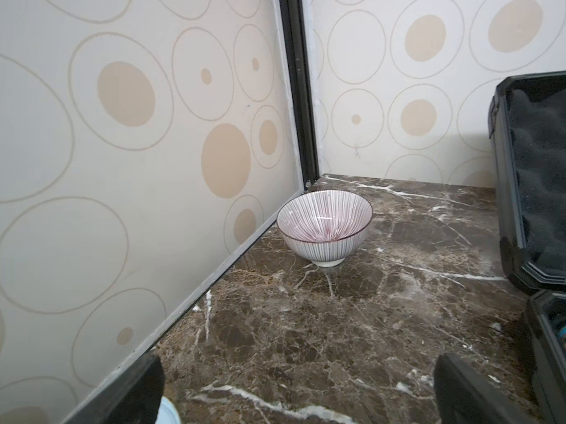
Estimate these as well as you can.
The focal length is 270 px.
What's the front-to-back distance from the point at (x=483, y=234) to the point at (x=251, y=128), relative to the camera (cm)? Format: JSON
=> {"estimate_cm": 13.2}
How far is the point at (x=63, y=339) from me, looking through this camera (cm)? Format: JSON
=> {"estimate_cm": 27.3}
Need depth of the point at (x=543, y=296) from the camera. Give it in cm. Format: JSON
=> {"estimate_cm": 18.8}
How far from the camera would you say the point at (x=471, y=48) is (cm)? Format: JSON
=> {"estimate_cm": 39.1}
